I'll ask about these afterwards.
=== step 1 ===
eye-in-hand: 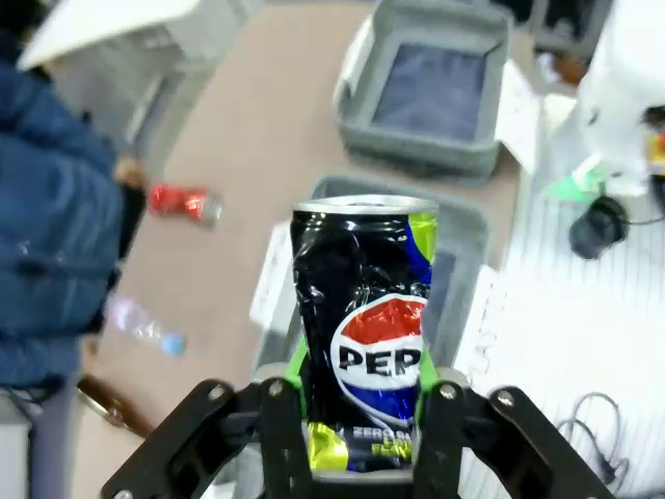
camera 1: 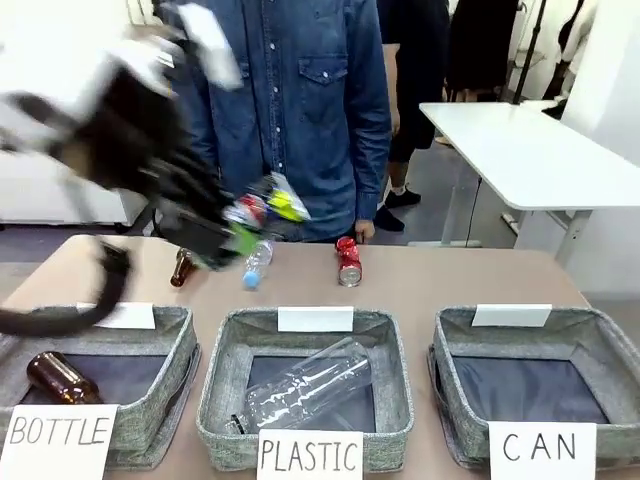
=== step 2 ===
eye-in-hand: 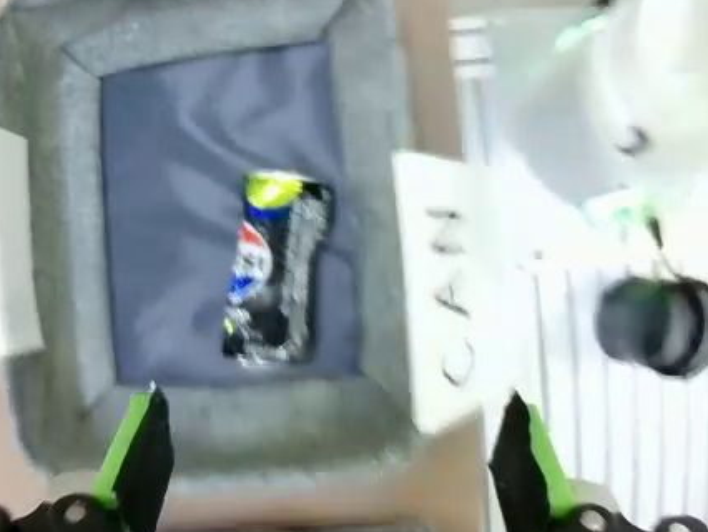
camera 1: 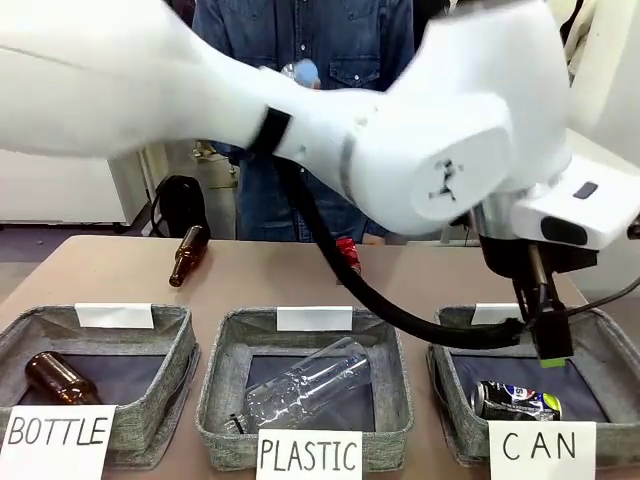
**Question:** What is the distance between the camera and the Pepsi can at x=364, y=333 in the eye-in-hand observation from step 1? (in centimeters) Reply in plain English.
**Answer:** By my estimate, the Pepsi can at x=364, y=333 in the eye-in-hand observation from step 1 is 11.5 cm from the camera.

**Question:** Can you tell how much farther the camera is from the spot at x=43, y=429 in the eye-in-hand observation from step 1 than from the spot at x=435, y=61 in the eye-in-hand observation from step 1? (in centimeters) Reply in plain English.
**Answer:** Behind the spot at x=435, y=61 in the eye-in-hand observation from step 1, at a greater camera distance, sits the spot at x=43, y=429 in the eye-in-hand observation from step 1, by 105.6 cm.

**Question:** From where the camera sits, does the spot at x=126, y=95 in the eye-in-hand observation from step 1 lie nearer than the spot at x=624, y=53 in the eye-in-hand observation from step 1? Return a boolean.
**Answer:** false

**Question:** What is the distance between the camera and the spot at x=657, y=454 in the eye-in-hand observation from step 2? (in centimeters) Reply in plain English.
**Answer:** The spot at x=657, y=454 in the eye-in-hand observation from step 2 appears at a camera distance of 51.1 cm.

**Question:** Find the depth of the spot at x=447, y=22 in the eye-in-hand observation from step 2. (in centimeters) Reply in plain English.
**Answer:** The depth of the spot at x=447, y=22 in the eye-in-hand observation from step 2 is 37.7 cm.

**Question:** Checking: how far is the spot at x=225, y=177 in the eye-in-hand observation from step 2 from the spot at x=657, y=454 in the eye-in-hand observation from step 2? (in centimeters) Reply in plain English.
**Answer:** From the spot at x=225, y=177 in the eye-in-hand observation from step 2 to the spot at x=657, y=454 in the eye-in-hand observation from step 2 it is 46.3 cm.

